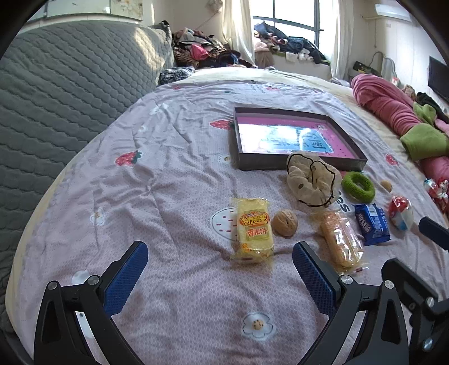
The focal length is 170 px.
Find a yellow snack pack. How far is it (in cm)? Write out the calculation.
Position in the image: (254, 232)
Opposite edges: (237, 229), (272, 232)
Size in pixels = √((272 − 237)² + (232 − 229)²) = 35 px
True size ≈ 4.0 cm
Distance from the camera = focal length × true size / size in pixels = 170 × 4.0 / 35 = 19.4 cm
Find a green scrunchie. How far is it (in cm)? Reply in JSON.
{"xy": [348, 185], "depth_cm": 24.6}
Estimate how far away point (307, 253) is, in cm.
9.3
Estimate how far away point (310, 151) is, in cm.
34.7
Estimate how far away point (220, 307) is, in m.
0.151
